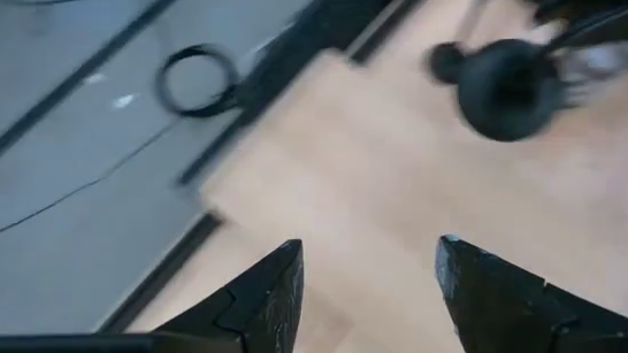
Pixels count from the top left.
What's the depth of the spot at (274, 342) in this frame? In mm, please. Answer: In this image, the depth of the spot at (274, 342) is roughly 74mm.
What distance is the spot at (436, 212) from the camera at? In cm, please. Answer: The estimated depth of the spot at (436, 212) from the camera is 32.1cm.
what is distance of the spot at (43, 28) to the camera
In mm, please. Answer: The range from the camera to the spot at (43, 28) is 1605mm.
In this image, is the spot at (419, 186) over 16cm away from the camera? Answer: yes
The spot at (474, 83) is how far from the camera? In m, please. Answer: The spot at (474, 83) appears at a camera distance of 0.213m.
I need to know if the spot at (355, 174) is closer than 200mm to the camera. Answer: no
